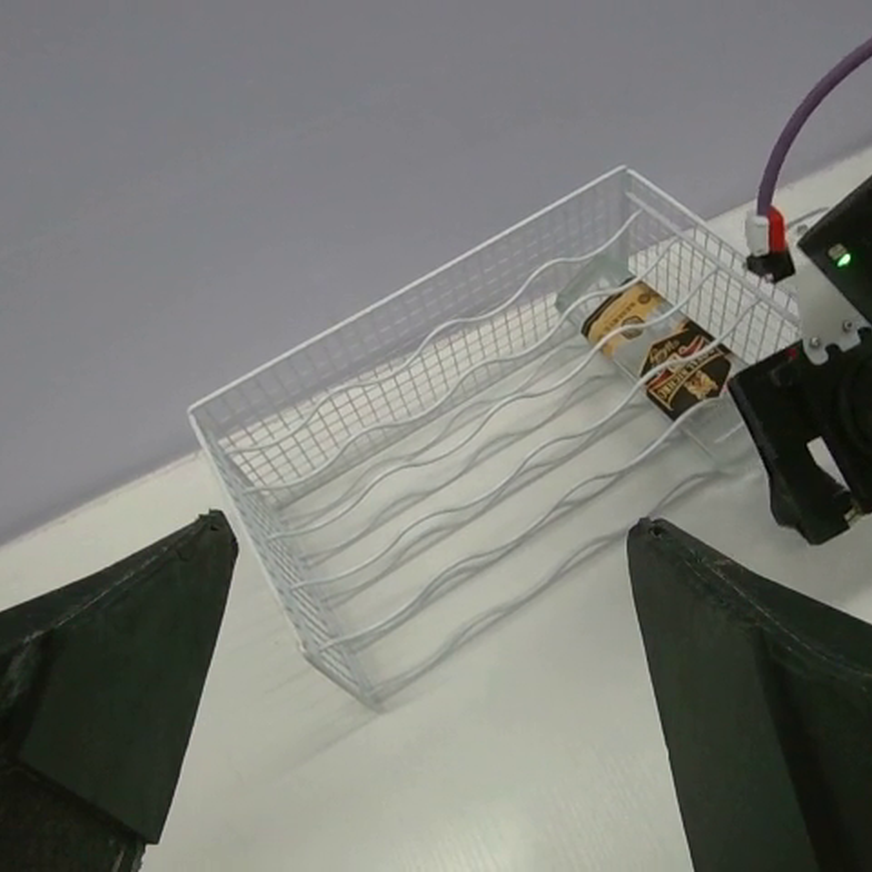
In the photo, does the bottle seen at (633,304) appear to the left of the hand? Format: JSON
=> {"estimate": false}
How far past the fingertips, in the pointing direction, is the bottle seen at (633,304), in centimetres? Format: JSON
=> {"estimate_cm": 35.4}
